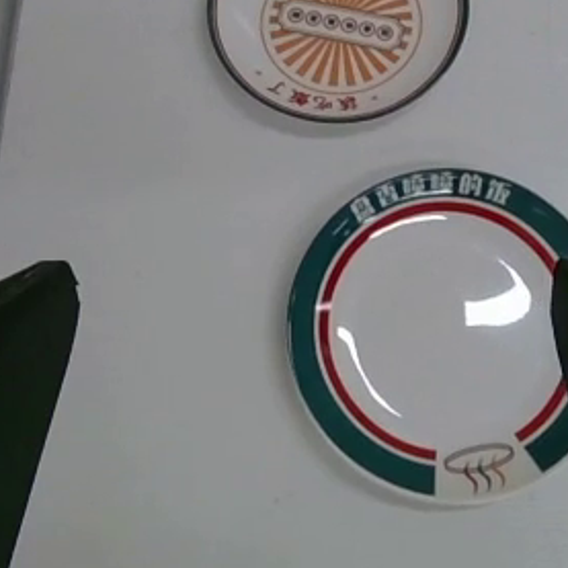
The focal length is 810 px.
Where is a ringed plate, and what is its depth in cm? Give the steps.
Location: (439, 333)
Edge pixels: (422, 500), (448, 169)
Size in pixels = sqrt((448 - 422)^2 + (500 - 169)^2) = 332 px
Real size ≈ 19.8 cm
Depth = focal length * real size / size in pixels = 810 * 19.8 / 332 = 48.3 cm
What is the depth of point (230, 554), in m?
0.46
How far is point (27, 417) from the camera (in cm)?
13.0
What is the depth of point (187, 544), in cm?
46.4
